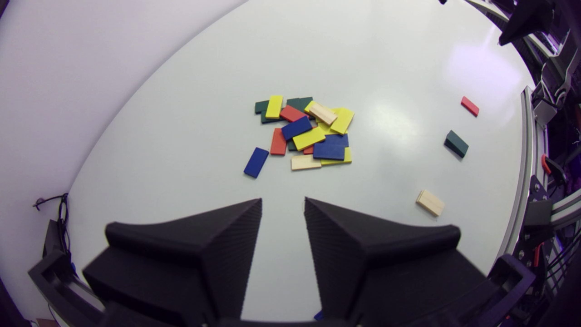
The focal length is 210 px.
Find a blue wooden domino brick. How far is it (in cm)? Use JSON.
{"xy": [259, 157], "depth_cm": 29.6}
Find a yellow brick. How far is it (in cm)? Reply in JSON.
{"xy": [275, 102], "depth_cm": 32.4}
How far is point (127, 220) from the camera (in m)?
0.305
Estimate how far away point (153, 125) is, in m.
0.392
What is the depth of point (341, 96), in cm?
31.8
